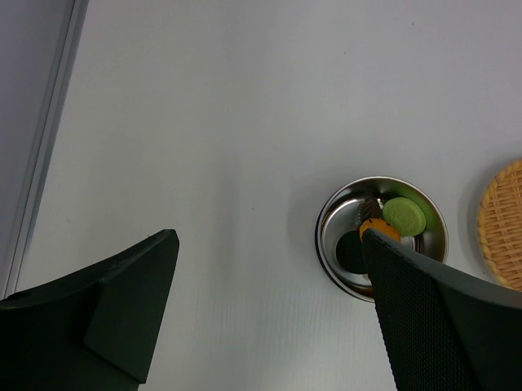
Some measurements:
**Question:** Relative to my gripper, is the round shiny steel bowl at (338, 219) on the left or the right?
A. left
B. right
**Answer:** B

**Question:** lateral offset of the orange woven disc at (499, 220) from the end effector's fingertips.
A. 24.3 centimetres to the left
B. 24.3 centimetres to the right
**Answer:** B

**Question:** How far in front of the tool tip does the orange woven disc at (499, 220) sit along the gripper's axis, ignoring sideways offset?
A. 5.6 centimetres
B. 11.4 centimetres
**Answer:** B

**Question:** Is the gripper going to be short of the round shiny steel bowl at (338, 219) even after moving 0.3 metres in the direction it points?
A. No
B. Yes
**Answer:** A

